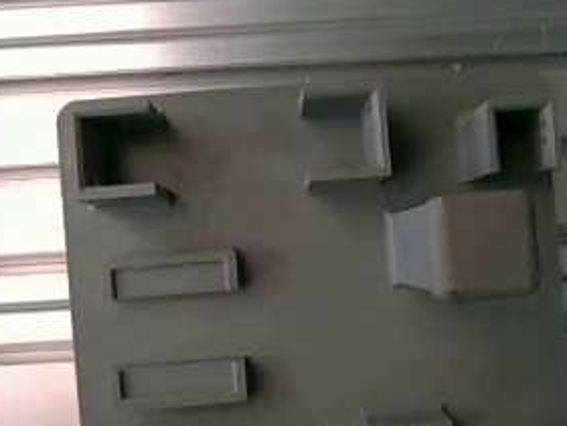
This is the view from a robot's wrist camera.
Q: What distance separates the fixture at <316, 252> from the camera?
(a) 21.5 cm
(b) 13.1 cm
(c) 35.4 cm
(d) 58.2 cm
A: c
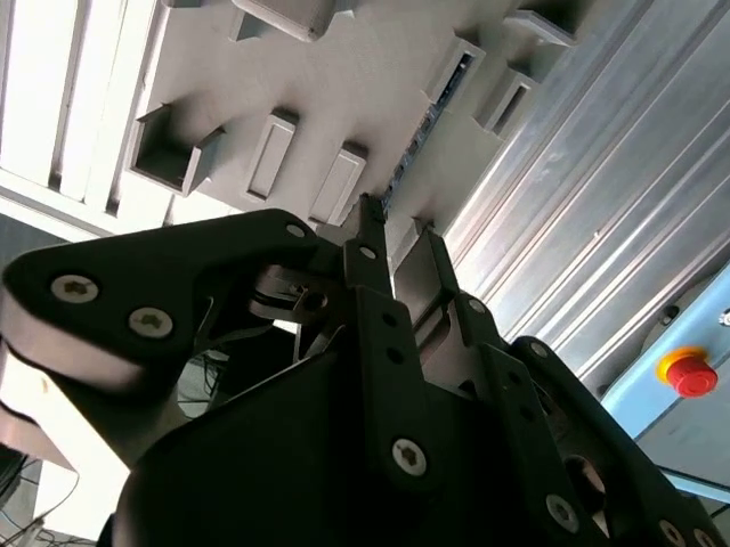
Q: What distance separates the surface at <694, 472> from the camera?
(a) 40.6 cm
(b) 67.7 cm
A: a
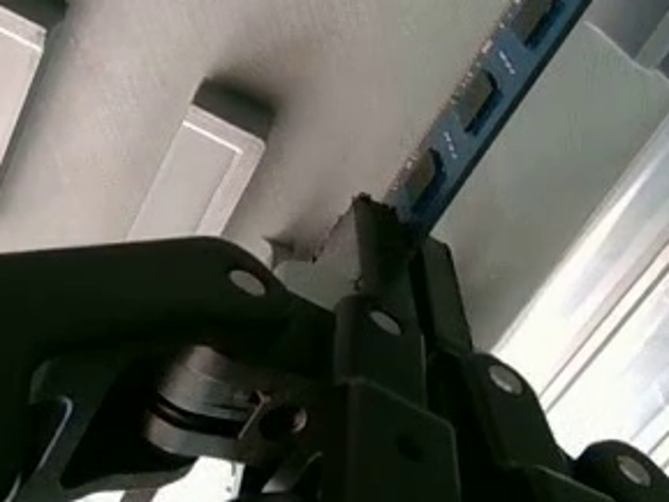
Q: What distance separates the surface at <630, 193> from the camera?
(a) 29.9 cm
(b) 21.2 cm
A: b
